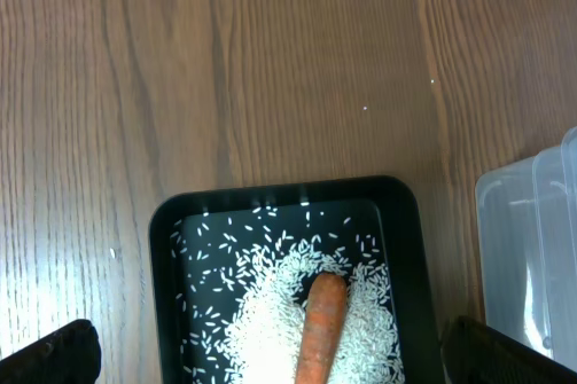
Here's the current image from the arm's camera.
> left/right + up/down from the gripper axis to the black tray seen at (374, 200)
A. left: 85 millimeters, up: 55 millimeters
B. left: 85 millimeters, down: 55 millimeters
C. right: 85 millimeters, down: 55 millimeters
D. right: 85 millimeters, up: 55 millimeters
C
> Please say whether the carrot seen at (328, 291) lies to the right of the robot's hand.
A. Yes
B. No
A
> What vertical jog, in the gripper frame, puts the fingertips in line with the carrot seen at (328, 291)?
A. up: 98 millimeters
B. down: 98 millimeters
B
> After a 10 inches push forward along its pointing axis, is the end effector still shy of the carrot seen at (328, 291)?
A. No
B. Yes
A
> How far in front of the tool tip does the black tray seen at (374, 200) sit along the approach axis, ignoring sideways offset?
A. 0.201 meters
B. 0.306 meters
A
